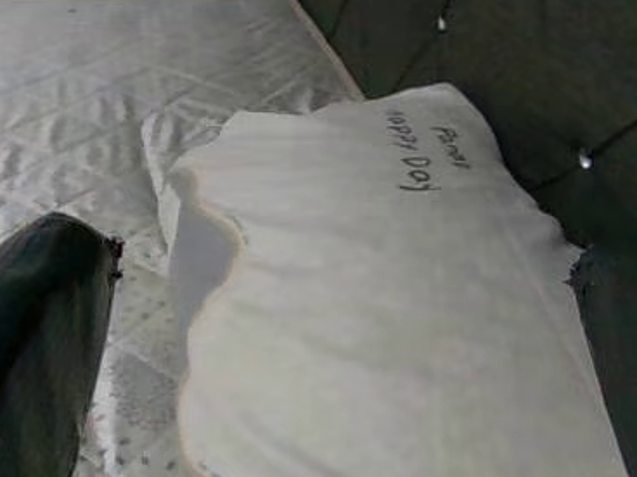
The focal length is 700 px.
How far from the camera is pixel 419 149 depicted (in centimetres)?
55.9

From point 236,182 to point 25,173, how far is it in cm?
36.9

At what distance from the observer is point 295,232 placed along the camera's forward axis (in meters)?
0.479

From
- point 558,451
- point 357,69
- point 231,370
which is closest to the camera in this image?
point 558,451

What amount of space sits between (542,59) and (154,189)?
1.438ft

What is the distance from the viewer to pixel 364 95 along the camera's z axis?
1.003m

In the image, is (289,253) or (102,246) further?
(289,253)

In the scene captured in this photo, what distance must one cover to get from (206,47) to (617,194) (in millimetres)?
767

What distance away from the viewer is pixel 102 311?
0.312ft

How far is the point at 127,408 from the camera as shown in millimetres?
556

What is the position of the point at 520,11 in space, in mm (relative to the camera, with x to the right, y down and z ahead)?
(173, -196, 611)

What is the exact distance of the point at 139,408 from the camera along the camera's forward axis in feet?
1.830

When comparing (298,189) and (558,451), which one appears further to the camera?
(298,189)

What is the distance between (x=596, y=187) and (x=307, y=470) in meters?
0.320

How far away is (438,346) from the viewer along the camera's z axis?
0.389 m

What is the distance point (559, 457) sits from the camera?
0.340 meters

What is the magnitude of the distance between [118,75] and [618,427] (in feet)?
3.361

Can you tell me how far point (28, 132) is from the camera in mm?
880

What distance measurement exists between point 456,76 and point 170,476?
1.562 feet

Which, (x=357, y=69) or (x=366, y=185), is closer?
(x=366, y=185)

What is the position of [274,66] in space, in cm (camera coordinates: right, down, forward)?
(-6.8, -26.4, 107.6)

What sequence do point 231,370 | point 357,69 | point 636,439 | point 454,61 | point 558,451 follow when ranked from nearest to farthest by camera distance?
point 636,439 < point 558,451 < point 231,370 < point 454,61 < point 357,69

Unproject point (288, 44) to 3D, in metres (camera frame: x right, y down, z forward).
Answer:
(-0.050, -0.317, 1.144)
